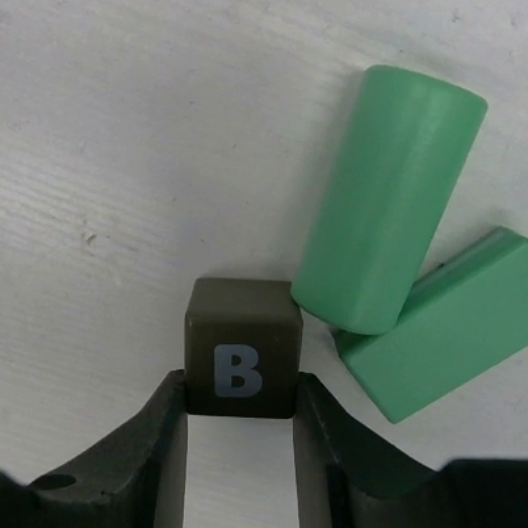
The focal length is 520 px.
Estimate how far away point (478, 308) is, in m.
0.138
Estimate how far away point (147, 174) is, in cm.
14.2
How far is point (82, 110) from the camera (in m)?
0.137
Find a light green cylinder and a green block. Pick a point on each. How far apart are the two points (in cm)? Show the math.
Light green cylinder: at (388, 198), depth: about 11.8 cm
Green block: at (457, 326), depth: about 14.0 cm
Difference in the image plane: about 3.9 cm
Depth difference = 14.0 - 11.8 = 2.2 cm
Distance = sqrt(difference in the image plane^2 + depth difference^2) = sqrt(3.9^2 + 2.2^2) = 4.5 cm
